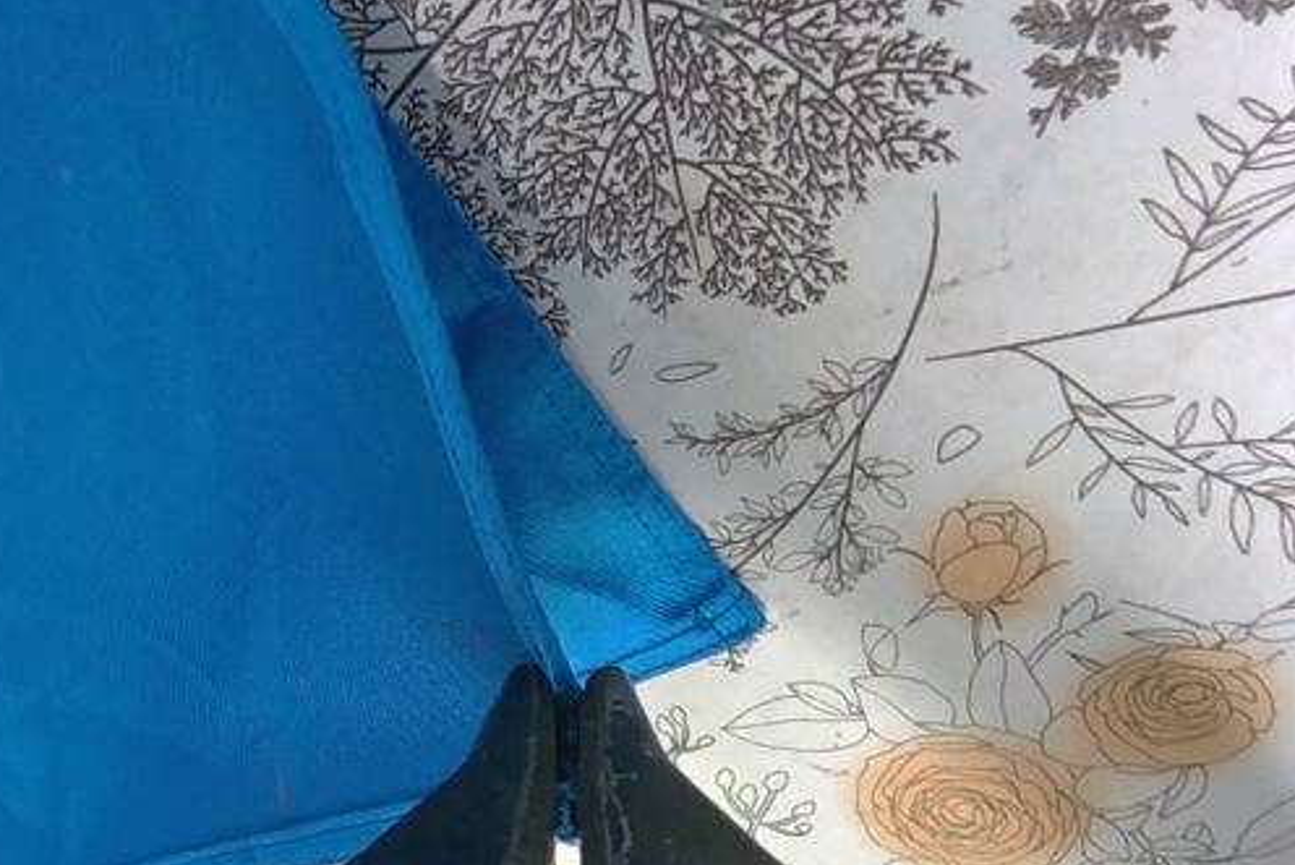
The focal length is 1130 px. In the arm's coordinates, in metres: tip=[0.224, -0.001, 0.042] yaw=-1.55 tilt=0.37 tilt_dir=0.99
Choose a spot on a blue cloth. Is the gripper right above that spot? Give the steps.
Blue cloth: at (56, 482)
Where the gripper would land: (647, 519)
Error right in the picture ≈ -0.116 m
Error up in the picture ≈ -0.017 m (measured parallel to the ground, though from here the point appears above the landing spot)
Picture right, in the arm's axes = (cos(yaw), sin(yaw)) = (cos(-1.55), sin(-1.55)) = (0.021, -1.000)
Picture up, in the arm's axes = (-sin(yaw), cos(yaw)) = (1.000, 0.021)
Move = error right × picture right + error up × picture up = -0.116 × (0.021, -1.000) + (-0.017) × (1.000, 0.021) = (-0.019, 0.116) m
New position = tip + move = (0.224, -0.001) + (-0.019, 0.116) = (0.205, 0.115) m
Length of the move = √((-0.019)² + 0.116²) = 0.118 m
Lined up (within 0.02 m)? 0.118 ≥ 0.02, so no
